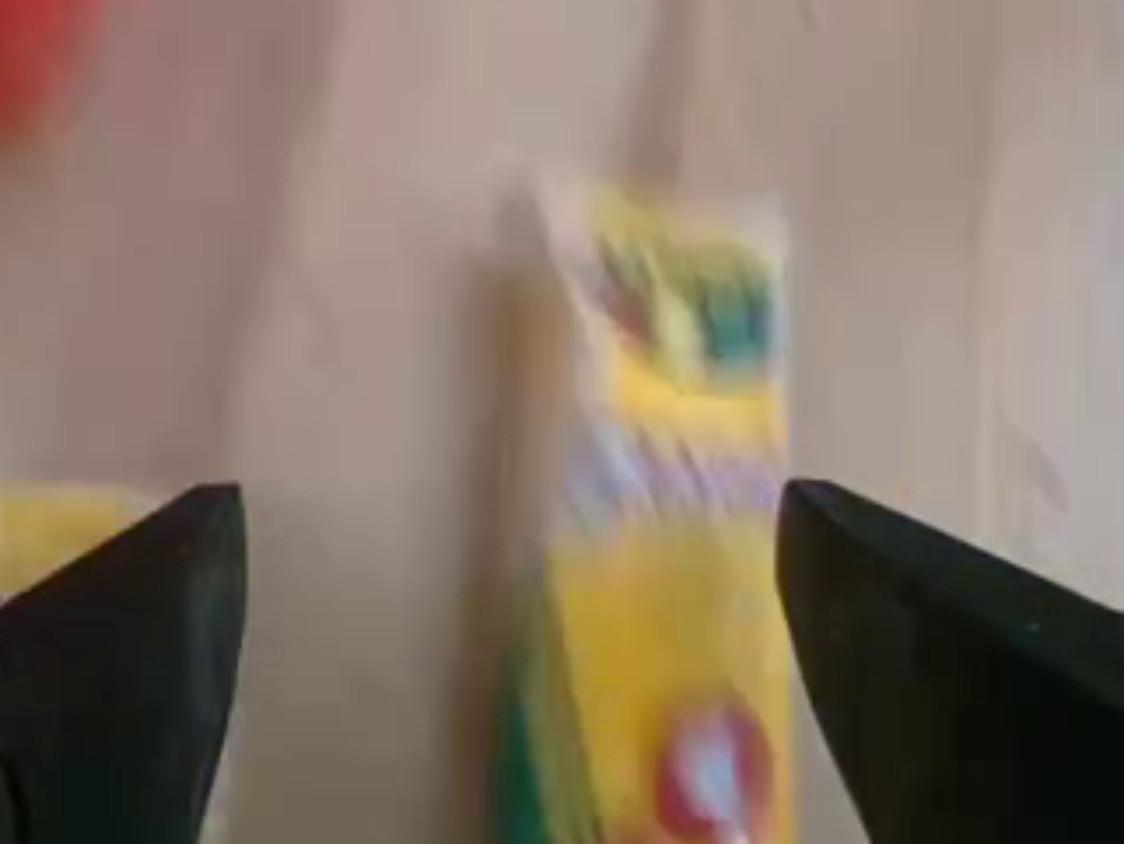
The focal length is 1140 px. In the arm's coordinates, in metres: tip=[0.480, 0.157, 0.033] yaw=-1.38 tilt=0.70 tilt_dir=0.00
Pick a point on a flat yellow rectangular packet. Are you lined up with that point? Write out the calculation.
Flat yellow rectangular packet: pixel (660, 576)
Going straight down, the gripper lands at: (458, 563)
Error right in the picture ≈ 0.017 m
Error up in the picture ≈ -0.004 m
Picture right, in the arm's axes = (cos(yaw), sin(yaw)) = (cos(-1.38), sin(-1.38)) = (0.190, -0.982)
Picture up, in the arm's axes = (-sin(yaw), cos(yaw)) = (0.982, 0.190)
Move = error right * picture right + error up * picture up = 0.017 * (0.190, -0.982) + (-0.004) * (0.982, 0.190) = (-0.001, -0.017) m
New position = tip + move = (0.480, 0.157) + (-0.001, -0.017) = (0.479, 0.140) m
Distance to move = sqrt((-0.001)^2 + (-0.017)^2) = 0.017 m
Lined up (within 0.02 m)? 0.017 < 0.02, so yes
